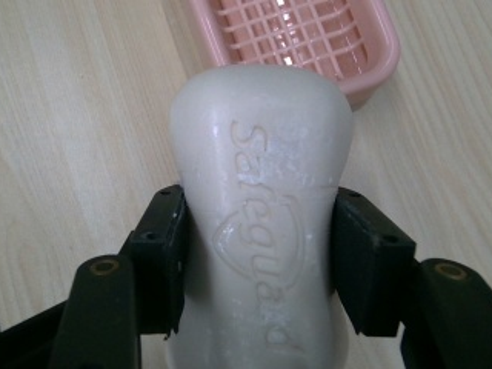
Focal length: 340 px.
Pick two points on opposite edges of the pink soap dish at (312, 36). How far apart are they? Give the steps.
Real span ≈ 8.6 cm
Opposite edges: (209, 53), (398, 53)
Span in the image = 398 - 209 = 189 px
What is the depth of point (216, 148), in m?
0.07
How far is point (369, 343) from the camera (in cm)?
17.0
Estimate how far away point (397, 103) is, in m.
0.18
